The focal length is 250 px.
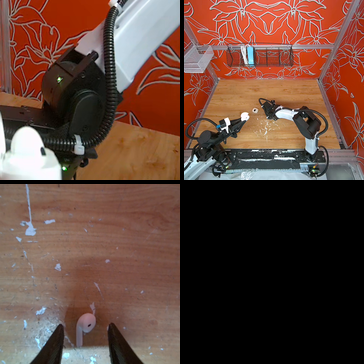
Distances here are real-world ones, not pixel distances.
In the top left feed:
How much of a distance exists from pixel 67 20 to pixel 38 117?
0.644 meters

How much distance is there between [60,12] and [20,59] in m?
0.255

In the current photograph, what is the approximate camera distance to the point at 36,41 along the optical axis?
92.9cm

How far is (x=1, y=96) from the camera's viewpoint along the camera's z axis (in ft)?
3.043

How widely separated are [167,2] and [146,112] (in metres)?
0.605

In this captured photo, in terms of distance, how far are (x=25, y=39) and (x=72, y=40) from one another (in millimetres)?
198

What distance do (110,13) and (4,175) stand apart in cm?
23.6

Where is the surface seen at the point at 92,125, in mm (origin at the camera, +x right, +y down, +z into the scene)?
(0, 32, 263)

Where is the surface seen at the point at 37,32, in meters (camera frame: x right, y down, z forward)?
(-0.198, -0.205, 0.918)

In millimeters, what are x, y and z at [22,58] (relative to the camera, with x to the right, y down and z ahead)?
(-275, -118, 979)

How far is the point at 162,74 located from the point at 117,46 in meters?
0.570

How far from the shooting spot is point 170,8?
11.32 inches

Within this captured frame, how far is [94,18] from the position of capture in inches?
32.61

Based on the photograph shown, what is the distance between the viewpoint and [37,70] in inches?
37.98

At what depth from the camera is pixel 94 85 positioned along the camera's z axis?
26.1 centimetres

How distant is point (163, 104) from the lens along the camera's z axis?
2.749 feet

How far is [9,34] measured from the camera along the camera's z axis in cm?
96.5

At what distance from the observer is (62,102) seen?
0.843ft
